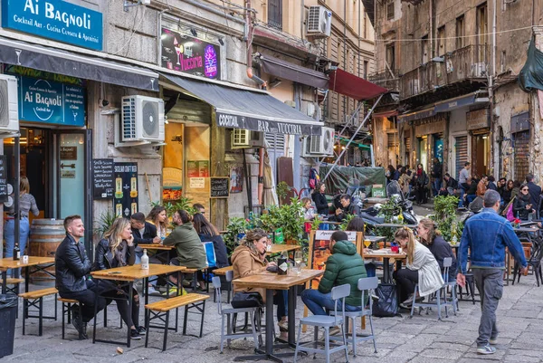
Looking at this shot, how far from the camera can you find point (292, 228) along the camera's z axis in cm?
1273

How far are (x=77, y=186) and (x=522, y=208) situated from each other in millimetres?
10312

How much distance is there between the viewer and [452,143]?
31.4 metres

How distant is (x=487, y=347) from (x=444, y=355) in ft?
1.51

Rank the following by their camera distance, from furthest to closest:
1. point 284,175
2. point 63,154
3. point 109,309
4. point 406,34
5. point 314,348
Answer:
point 406,34 → point 284,175 → point 63,154 → point 109,309 → point 314,348

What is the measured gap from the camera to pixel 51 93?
11.6m

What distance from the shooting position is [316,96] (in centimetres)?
2220

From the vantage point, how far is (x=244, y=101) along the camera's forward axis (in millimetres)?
15391

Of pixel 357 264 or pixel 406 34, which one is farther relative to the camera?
pixel 406 34

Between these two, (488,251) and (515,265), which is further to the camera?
(515,265)

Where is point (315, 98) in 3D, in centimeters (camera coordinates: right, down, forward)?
(127, -240, 2212)

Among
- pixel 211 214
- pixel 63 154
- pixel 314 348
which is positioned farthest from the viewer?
pixel 211 214

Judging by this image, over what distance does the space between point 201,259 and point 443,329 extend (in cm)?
367

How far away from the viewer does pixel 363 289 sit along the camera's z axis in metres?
7.95

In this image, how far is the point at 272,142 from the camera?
1934cm

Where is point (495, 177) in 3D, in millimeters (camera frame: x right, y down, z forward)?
(7523, -122, 25766)

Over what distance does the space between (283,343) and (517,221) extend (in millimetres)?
7488

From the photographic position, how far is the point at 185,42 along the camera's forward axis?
48.7ft

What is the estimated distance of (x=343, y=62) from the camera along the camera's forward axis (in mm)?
34594

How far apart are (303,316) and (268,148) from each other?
30.7 feet

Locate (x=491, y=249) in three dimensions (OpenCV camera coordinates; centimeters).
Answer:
(235, 72, 818)

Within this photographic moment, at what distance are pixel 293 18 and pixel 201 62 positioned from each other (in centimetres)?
605

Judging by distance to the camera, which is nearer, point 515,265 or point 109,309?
point 109,309
